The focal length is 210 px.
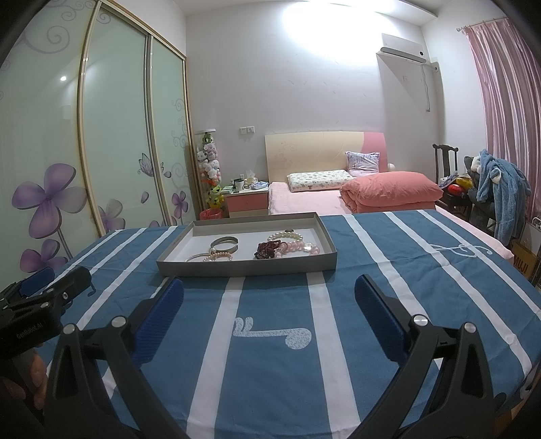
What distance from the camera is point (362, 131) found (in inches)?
84.98

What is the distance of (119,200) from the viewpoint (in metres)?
1.08

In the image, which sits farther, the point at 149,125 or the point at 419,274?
the point at 149,125

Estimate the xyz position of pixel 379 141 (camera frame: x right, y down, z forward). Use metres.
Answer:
(1.324, -0.945, 2.117)

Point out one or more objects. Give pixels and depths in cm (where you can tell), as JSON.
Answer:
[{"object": "pearl bracelet", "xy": [284, 235]}, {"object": "shallow grey tray", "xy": [250, 268], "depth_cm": 33.0}]

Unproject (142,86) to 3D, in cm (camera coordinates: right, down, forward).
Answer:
(-104.4, -110.1, 119.8)

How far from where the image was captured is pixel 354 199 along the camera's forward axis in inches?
54.64

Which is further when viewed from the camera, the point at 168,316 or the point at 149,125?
the point at 149,125

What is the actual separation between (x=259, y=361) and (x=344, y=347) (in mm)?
94

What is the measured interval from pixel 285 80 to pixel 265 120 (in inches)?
21.52

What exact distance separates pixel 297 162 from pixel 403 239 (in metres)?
1.99

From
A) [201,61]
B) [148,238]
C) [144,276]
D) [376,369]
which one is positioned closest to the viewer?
[376,369]

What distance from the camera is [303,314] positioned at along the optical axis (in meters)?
0.25

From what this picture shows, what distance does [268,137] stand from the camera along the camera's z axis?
2183 mm

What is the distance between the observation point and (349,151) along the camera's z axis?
85.64 inches

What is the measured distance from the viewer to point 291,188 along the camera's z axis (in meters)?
1.94

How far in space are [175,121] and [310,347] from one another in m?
2.26

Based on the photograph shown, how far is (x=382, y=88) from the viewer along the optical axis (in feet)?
6.38
